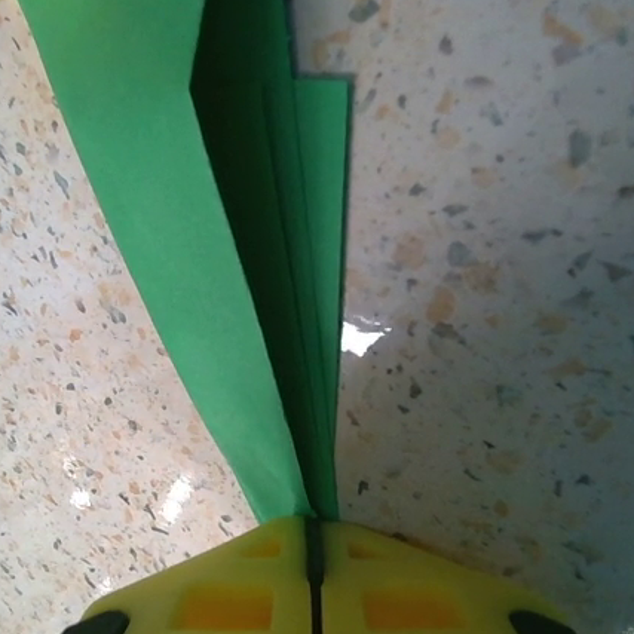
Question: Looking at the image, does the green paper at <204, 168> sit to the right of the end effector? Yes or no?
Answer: no

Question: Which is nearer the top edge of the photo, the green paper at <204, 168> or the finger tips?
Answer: The green paper at <204, 168>.

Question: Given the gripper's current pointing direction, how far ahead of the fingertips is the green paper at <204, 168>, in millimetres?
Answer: Approximately 7 mm.

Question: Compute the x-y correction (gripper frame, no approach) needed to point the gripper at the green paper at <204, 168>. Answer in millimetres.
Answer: Left 15 mm, up 58 mm.

